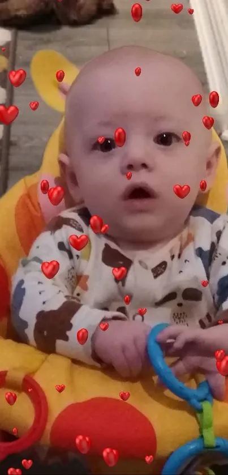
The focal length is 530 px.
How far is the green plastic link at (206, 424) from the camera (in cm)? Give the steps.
Edge pixels: (204, 401), (208, 448)
True size ≈ 4.0 cm
Size in the image = sqrt((208 - 204)^2 + (448 - 401)^2) = 47 px
Depth = focal length * true size / size in the image = 530 * 4.0 / 47 = 45.1 cm
